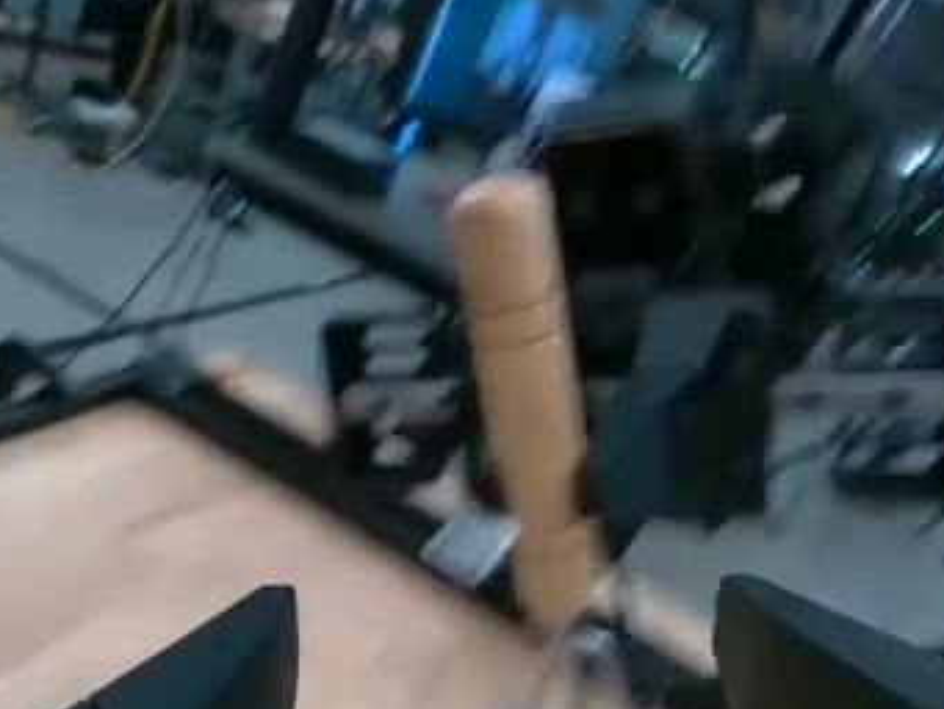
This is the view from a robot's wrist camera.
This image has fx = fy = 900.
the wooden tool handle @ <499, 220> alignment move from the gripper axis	right: 4 mm and up: 40 mm
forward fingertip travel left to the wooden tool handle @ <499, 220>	65 mm
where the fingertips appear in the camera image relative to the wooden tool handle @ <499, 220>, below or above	below
